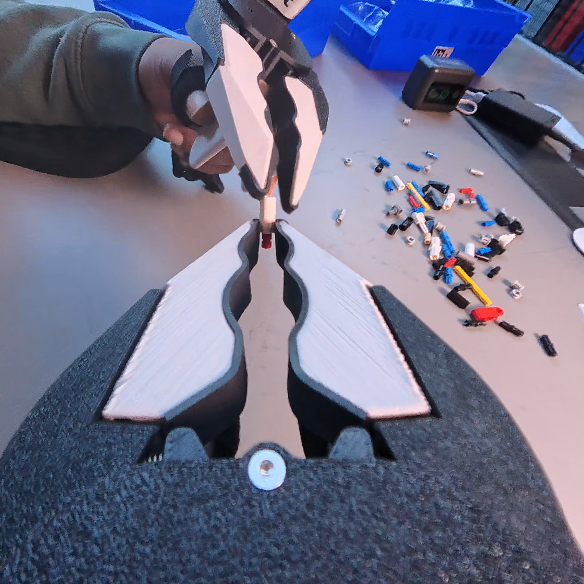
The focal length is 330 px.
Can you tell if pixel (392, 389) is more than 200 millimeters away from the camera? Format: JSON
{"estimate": false}
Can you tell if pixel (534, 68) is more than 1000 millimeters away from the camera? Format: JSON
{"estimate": true}
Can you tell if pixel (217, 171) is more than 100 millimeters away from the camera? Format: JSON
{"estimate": true}
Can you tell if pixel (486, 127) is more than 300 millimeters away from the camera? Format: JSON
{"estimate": true}
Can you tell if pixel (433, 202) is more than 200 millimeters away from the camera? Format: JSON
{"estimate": true}
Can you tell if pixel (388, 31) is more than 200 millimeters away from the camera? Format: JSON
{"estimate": true}
